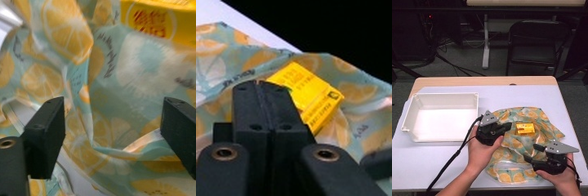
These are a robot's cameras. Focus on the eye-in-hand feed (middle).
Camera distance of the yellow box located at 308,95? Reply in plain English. Looks like 0.167m.
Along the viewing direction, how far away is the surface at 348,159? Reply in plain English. The camera is 0.078m from the surface at 348,159.
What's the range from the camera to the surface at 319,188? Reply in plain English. About 0.068m from the camera.
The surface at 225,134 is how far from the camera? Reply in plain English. Around 0.095m.
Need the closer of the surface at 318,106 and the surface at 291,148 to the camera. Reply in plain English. Closer: the surface at 291,148
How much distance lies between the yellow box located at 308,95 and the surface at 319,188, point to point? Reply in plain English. approx 0.101m
